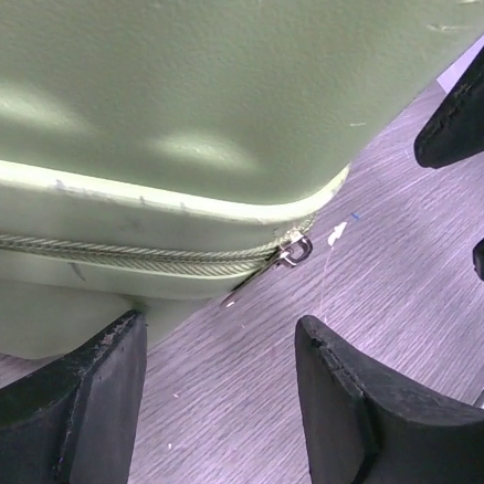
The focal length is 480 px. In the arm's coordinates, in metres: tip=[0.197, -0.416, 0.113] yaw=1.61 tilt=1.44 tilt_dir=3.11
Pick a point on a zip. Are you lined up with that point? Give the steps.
Zip: pixel (180, 262)
Spot straight below the gripper: (125, 401)
Offset right in the image ≈ -0.028 m (measured parallel to the ground, though from here the point appears right of the landing spot)
Offset up in the image ≈ -0.005 m (measured parallel to the ground, though from here the point appears above the landing spot)
Image right, in the arm's axes = (cos(yaw), sin(yaw)) = (cos(1.61), sin(1.61)) = (-0.039, 0.999)
Image up, in the arm's axes = (-sin(yaw), cos(yaw)) = (-0.999, -0.039)
Move = offset right · image right + offset up · image up = -0.028 · (-0.039, 0.999) + (-0.005) · (-0.999, -0.039) = (0.006, -0.028) m
Goal = tip + move = (0.197, -0.416) + (0.006, -0.028) = (0.203, -0.444) m
Distance to move = √(0.006² + (-0.028)²) = 0.029 m
Lined up (within 0.02 m)? 0.029 ≥ 0.02, so no
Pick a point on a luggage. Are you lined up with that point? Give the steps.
Luggage: pixel (46, 165)
Spot straight below the gripper: (125, 401)
Offset right in the image ≈ -0.061 m
Offset up in the image ≈ -0.005 m (measured parallel to the ground, though from here the point appears above the landing spot)
Image right, in the arm's axes = (cos(yaw), sin(yaw)) = (cos(1.61), sin(1.61)) = (-0.039, 0.999)
Image up, in the arm's axes = (-sin(yaw), cos(yaw)) = (-0.999, -0.039)
Move = offset right · image right + offset up · image up = -0.061 · (-0.039, 0.999) + (-0.005) · (-0.999, -0.039) = (0.007, -0.061) m
Goal = tip + move = (0.197, -0.416) + (0.007, -0.061) = (0.204, -0.477) m
Distance to move = √(0.007² + (-0.061)²) = 0.061 m
Lined up (within 0.02 m)? 0.061 ≥ 0.02, so no
